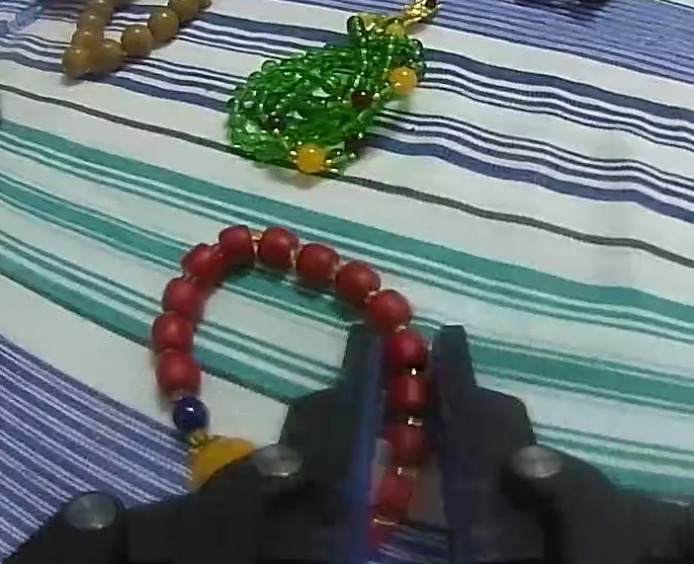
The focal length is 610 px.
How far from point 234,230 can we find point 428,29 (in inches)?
3.97

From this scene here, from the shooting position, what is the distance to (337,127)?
0.158m

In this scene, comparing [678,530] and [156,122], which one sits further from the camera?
[156,122]

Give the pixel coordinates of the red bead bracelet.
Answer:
(297, 350)

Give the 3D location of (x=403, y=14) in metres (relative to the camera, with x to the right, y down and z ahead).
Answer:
(0.018, -0.087, 0.185)

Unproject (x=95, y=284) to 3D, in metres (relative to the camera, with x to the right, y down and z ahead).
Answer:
(-0.063, 0.002, 0.143)

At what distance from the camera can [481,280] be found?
0.137 metres

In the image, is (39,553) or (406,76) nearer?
(39,553)

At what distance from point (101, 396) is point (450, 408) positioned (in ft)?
0.255

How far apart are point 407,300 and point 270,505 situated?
68 millimetres

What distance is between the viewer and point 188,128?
0.171 m

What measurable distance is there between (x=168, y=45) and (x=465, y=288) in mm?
134

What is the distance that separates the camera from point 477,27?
18.8 centimetres

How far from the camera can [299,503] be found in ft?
0.263

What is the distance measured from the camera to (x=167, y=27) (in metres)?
0.191

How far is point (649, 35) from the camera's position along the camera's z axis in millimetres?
182

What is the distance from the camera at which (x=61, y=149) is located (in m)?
0.170

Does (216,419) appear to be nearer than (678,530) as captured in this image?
No
